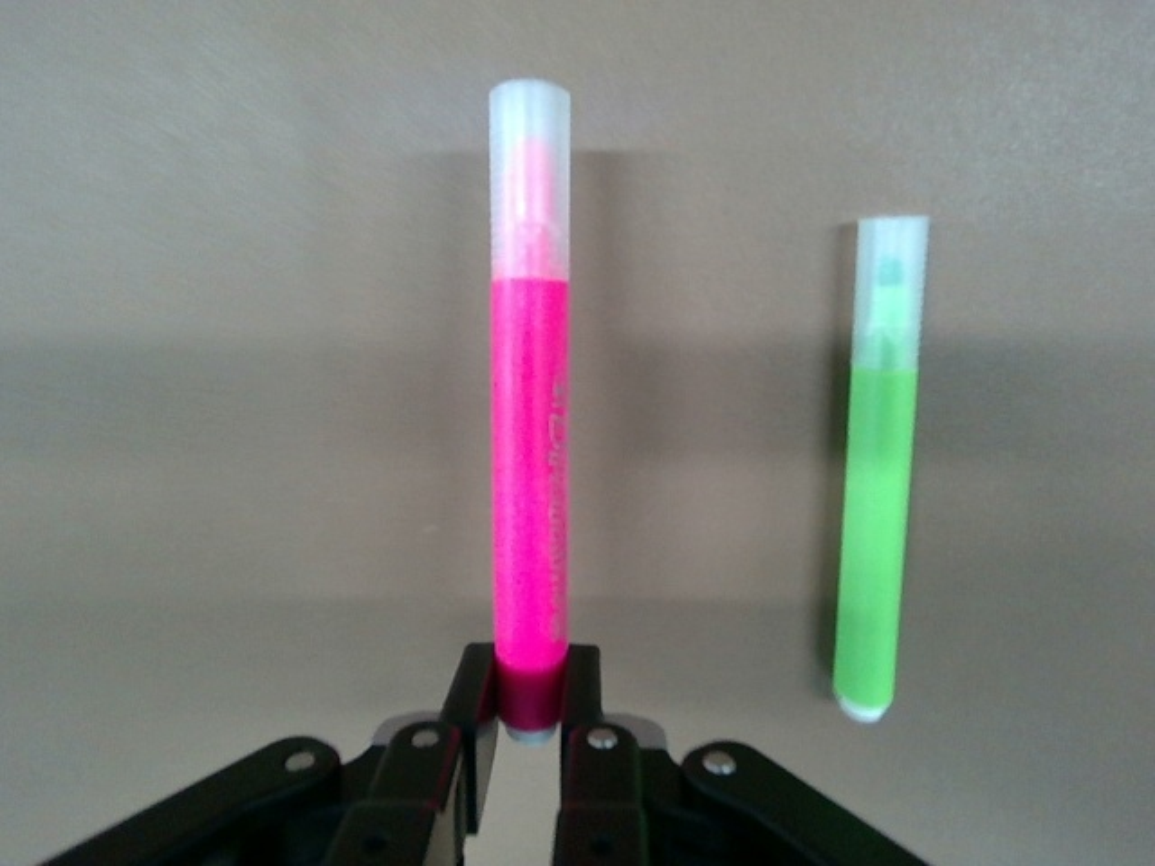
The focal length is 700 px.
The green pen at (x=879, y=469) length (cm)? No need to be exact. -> 13 cm.
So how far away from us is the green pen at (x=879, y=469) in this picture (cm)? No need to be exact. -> 17 cm.
